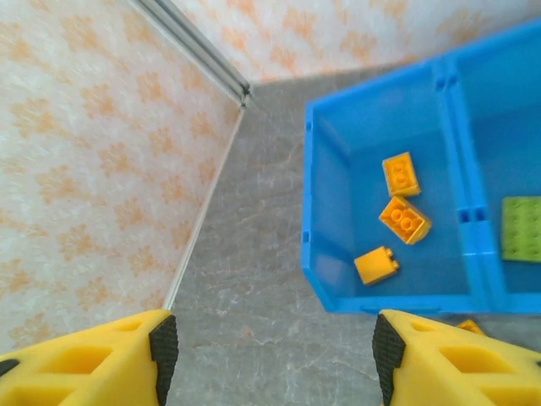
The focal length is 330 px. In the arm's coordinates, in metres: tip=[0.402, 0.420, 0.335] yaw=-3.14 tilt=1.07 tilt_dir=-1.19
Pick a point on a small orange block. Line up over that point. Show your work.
Small orange block: pixel (376, 266)
Going straight down, the gripper lands at: (452, 360)
Gap right in the image ≈ -0.054 m
Gap up in the image ≈ 0.099 m
Image right, in the arm's axes = (cos(yaw), sin(yaw)) = (cos(-3.14), sin(-3.14)) = (-1.000, -0.002)
Image up, in the arm's axes = (-sin(yaw), cos(yaw)) = (0.002, -1.000)
Move = gap right × image right + gap up × image up = -0.054 × (-1.000, -0.002) + 0.099 × (0.002, -1.000) = (0.054, -0.099) m
Target = tip + move = (0.402, 0.420) + (0.054, -0.099) = (0.456, 0.321) m
Distance to move = √(0.054² + (-0.099)²) = 0.113 m
Lined up to begin with (within 0.02 m)? 0.113 ≥ 0.02, so no
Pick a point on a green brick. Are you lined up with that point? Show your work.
Green brick: pixel (521, 213)
Going straight down, the gripper lands at: (452, 360)
Gap right in the image ≈ 0.094 m
Gap up in the image ≈ 0.128 m
Image right, in the arm's axes = (cos(yaw), sin(yaw)) = (cos(-3.14), sin(-3.14)) = (-1.000, -0.002)
Image up, in the arm's axes = (-sin(yaw), cos(yaw)) = (0.002, -1.000)
Move = gap right × image right + gap up × image up = 0.094 × (-1.000, -0.002) + 0.128 × (0.002, -1.000) = (-0.094, -0.128) m
Target = tip + move = (0.402, 0.420) + (-0.094, -0.128) = (0.308, 0.292) m
Distance to move = √((-0.094)² + (-0.128)²) = 0.159 m
Lined up (within 0.02 m)? 0.159 ≥ 0.02, so no
